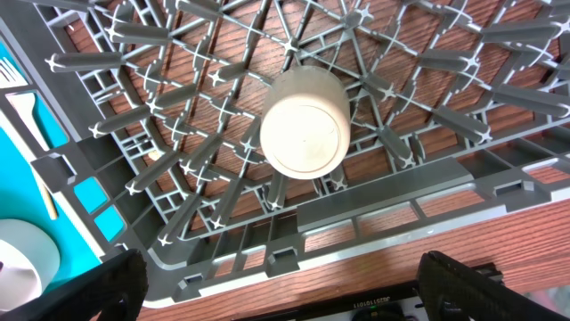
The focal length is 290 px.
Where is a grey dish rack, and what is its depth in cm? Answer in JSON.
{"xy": [250, 244], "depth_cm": 29.5}
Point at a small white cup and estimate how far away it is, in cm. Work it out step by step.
Position in the image: (305, 121)
Edges: (262, 122), (349, 122)
Size in the image = 349 - 262 = 87 px
Real size ≈ 5.3 cm
Depth = focal length × real size / size in the image = 290 × 5.3 / 87 = 17.7 cm
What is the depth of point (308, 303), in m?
0.37
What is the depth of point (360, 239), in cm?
23.2
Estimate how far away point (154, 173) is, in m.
0.26
